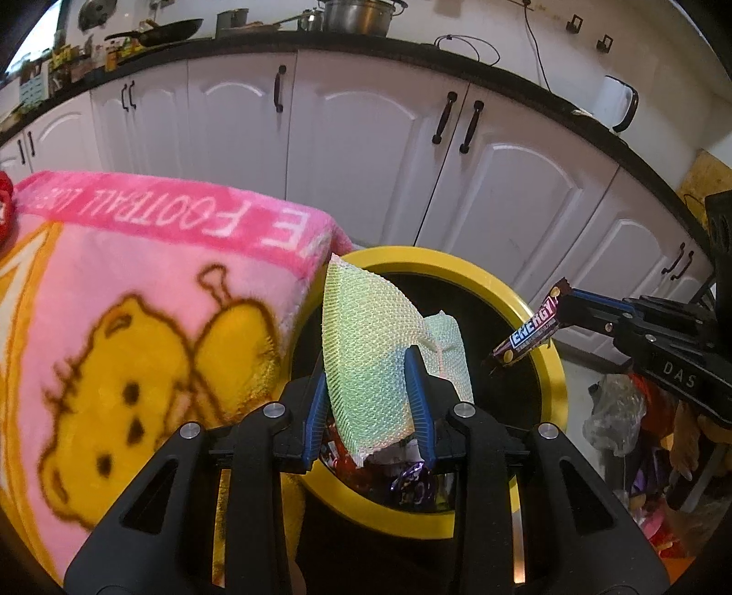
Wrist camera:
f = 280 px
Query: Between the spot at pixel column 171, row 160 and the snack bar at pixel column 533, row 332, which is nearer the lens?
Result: The snack bar at pixel column 533, row 332.
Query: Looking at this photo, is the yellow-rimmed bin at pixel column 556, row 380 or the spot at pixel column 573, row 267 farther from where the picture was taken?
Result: The spot at pixel column 573, row 267.
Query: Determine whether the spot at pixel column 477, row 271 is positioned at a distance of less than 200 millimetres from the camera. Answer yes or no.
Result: No.
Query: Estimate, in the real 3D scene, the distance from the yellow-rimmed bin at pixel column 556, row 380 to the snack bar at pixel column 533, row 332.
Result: 114 millimetres.
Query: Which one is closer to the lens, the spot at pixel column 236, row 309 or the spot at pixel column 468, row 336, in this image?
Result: The spot at pixel column 236, row 309.
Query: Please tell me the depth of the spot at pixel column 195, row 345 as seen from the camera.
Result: 131 millimetres.
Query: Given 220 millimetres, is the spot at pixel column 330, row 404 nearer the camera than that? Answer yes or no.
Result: Yes.
